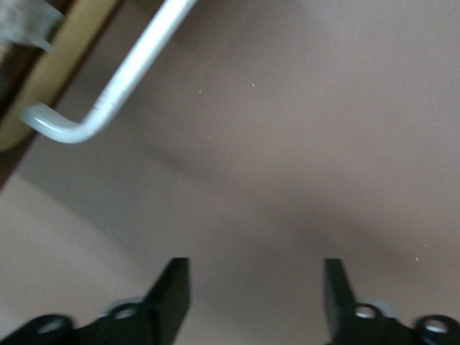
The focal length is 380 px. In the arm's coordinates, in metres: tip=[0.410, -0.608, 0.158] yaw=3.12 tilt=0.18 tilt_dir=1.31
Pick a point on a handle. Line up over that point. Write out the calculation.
Handle: pixel (39, 116)
Going straight down, the gripper lands at: (276, 160)
Gap right in the image: about -0.105 m
Gap up in the image: about 0.070 m
Image right, in the arm's axes = (cos(yaw), sin(yaw)) = (cos(3.12), sin(3.12)) = (-1.000, 0.022)
Image up, in the arm's axes = (-sin(yaw), cos(yaw)) = (-0.022, -1.000)
Move = gap right * image right + gap up * image up = -0.105 * (-1.000, 0.022) + 0.070 * (-0.022, -1.000) = (0.103, -0.072) m
Target = tip + move = (0.410, -0.608) + (0.103, -0.072) = (0.513, -0.680) m
Distance to move = sqrt(0.103^2 + (-0.072)^2) = 0.126 m
Lined up to begin with (within 0.02 m)? 0.126 >= 0.02, so no
